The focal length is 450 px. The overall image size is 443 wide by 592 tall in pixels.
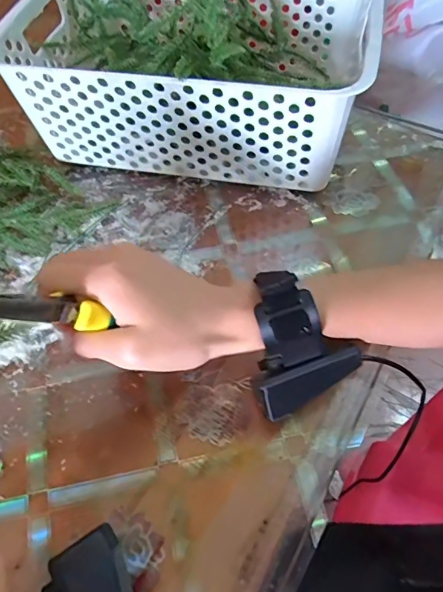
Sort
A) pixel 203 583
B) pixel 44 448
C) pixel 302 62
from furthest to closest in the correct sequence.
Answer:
pixel 302 62
pixel 44 448
pixel 203 583

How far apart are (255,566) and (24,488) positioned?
15.1 centimetres

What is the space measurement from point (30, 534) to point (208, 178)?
300 mm

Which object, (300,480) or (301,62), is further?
(301,62)

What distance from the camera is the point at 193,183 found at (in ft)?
1.358

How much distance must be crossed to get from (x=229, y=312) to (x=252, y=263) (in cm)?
12.8

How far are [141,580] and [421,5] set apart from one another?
2.323 feet

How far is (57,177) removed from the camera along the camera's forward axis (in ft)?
1.374

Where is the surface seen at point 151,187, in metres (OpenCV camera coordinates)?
(-0.066, -0.103, 0.416)

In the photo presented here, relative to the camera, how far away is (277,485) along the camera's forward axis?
0.286 meters

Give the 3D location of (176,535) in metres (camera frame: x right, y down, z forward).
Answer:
(-0.027, 0.142, 0.276)

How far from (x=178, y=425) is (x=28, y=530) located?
10.6 centimetres

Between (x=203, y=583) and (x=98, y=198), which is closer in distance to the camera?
(x=203, y=583)

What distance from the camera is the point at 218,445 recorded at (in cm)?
30.1

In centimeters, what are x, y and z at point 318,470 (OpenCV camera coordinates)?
(6.3, 11.1, 29.1)

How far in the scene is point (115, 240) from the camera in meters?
0.388

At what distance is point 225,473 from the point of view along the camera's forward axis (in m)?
0.290

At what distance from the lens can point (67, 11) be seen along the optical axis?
16.95 inches

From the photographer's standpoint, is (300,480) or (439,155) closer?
(300,480)

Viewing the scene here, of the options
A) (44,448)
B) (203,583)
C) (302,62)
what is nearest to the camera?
(203,583)

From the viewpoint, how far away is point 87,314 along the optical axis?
228 millimetres

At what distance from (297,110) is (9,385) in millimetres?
285

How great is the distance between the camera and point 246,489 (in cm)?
28.5
